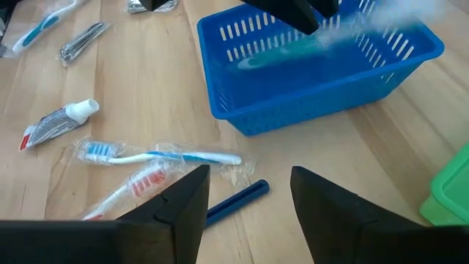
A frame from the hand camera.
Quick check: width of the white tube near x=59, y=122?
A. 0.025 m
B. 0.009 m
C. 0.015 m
A

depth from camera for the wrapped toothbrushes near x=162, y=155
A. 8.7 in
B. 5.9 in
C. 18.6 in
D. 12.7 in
A

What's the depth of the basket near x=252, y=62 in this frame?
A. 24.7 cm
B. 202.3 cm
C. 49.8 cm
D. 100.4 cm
A

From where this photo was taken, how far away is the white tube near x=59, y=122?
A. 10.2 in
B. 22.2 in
A

